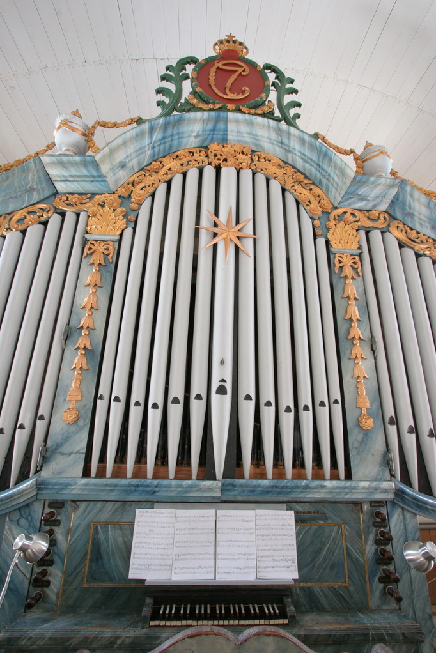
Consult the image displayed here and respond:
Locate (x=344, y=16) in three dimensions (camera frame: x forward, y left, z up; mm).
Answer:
(5944, -1750, 4280)

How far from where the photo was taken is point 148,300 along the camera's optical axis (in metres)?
3.94

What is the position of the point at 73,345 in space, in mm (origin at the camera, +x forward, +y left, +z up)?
(3788, 1268, -172)

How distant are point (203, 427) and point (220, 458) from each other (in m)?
0.30

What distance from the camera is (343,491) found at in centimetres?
342

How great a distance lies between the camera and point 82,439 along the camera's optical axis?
3481 millimetres

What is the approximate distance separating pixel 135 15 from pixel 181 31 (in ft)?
2.19

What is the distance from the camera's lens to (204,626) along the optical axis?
217cm

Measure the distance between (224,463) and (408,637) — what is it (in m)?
1.67

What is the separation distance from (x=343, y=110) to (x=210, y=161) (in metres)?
3.44

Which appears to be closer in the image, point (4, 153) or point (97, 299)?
point (97, 299)

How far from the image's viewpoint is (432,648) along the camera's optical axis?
3.01m

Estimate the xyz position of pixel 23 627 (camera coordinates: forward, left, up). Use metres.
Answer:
(2.74, 1.24, -1.92)

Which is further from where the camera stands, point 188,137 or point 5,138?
point 5,138

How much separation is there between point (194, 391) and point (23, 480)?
1.51 m

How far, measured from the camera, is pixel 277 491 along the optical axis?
3359 mm

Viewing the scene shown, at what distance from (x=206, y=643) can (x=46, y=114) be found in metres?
7.40

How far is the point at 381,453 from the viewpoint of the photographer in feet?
11.9

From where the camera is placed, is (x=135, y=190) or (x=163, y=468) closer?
(x=163, y=468)

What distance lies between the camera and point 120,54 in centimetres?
641

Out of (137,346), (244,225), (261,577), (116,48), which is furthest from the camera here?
(116,48)

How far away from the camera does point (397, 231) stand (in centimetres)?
477

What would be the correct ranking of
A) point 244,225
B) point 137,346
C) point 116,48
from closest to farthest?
point 137,346 → point 244,225 → point 116,48
